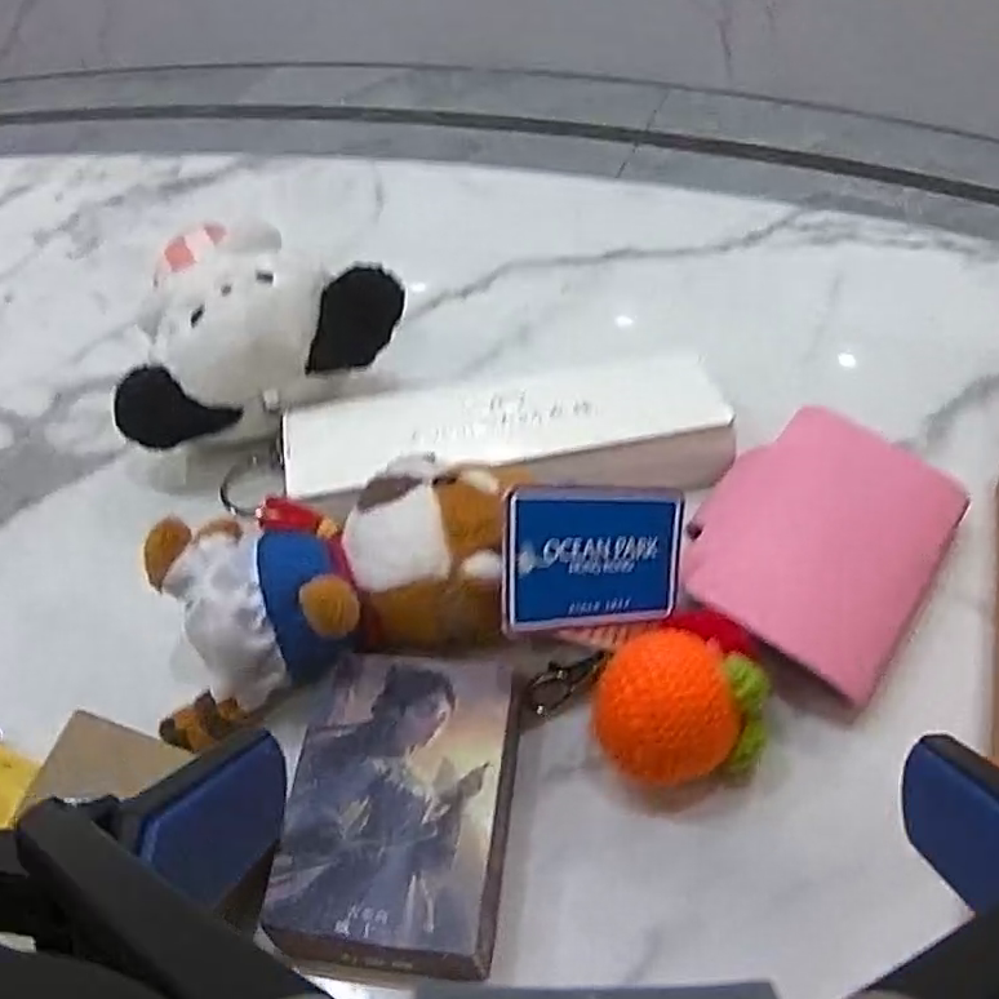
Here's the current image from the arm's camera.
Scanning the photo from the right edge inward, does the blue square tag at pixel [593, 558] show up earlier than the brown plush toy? yes
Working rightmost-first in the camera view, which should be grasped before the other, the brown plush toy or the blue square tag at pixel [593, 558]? the blue square tag
